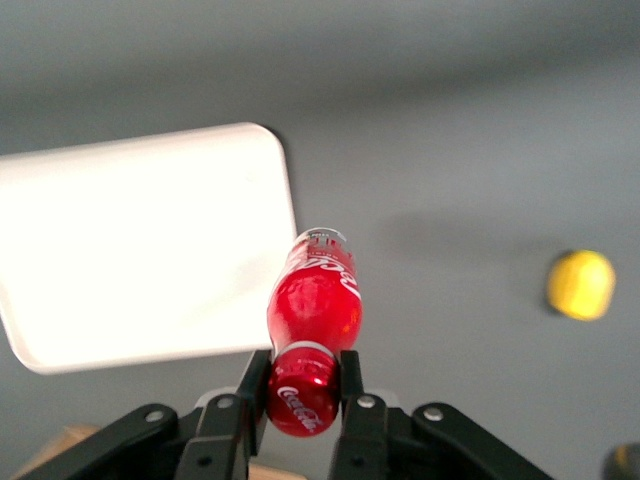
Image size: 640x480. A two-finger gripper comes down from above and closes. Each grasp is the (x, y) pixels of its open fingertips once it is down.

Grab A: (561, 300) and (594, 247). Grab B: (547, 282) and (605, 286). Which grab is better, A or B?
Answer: B

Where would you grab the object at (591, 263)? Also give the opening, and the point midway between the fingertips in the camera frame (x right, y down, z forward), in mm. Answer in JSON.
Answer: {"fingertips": [[558, 314], [598, 249]], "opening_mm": 90, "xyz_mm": [302, 50, 455]}

